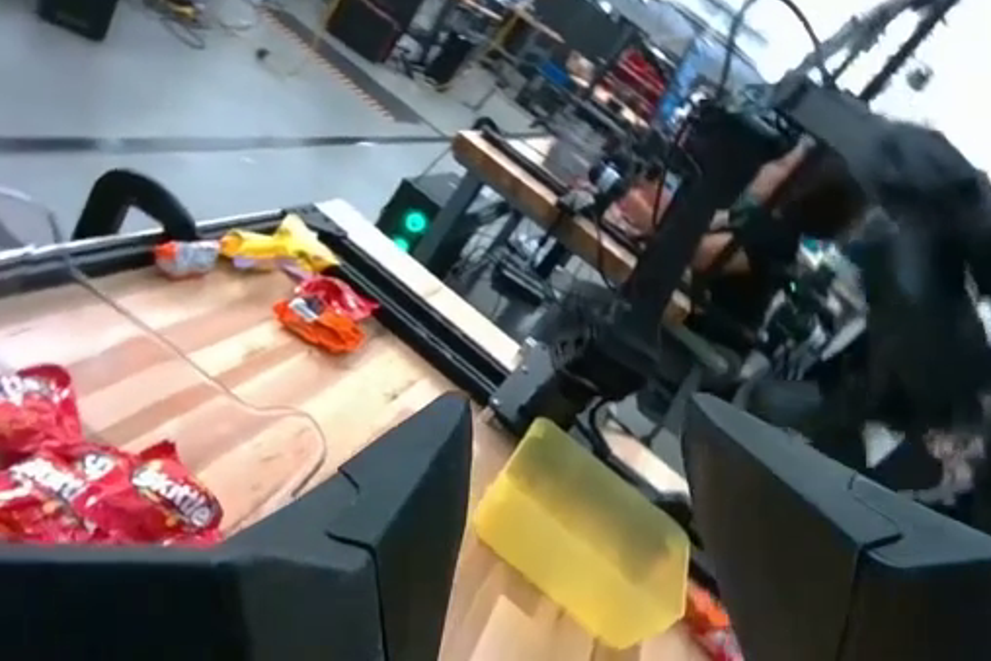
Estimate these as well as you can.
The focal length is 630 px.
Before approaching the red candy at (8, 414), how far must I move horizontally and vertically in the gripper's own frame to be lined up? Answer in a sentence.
The alignment correction needed for the red candy at (8, 414) in the end effector's frame is 0.300 meters left and 0.115 meters down.
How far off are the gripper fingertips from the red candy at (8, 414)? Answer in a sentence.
The red candy at (8, 414) lies roughly 0.384 meters from the fingertips.
